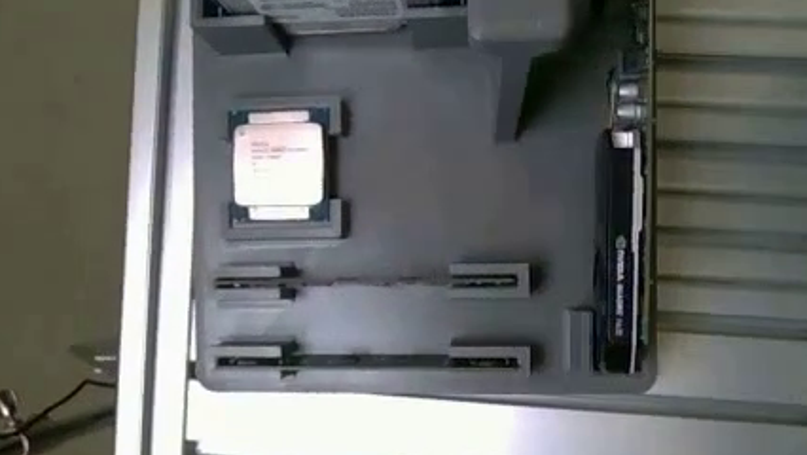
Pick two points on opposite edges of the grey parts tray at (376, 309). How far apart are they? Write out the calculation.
True span: about 16.6 cm
Opposite edges: (425, 12), (425, 393)
Span in the image = 393 - 12 = 381 px
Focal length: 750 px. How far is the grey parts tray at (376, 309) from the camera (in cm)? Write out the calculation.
Distance = focal length * true span / span in the image = 750 * 16.6 / 381 = 32.7 cm
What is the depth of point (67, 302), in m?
1.251
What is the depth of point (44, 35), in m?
1.245
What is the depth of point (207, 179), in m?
0.354
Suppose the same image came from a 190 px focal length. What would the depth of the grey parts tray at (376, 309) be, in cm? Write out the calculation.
Distance = focal length * true span / span in the image = 190 * 16.6 / 381 = 8.3 cm
